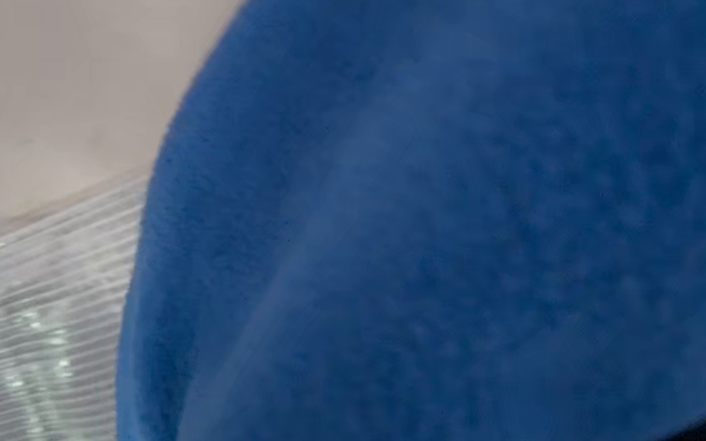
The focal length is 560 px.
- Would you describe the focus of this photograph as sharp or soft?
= The focus is soft, and the fine detail appears blurred.
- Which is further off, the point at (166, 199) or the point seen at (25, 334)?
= point seen at (25, 334)
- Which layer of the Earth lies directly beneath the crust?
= The mantle
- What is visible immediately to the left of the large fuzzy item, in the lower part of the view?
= A translucent, ridged surface
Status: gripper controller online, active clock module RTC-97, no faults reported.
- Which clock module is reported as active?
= The active clock module is RTC-97.
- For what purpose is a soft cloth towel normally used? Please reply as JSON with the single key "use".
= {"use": "drying or wiping things"}
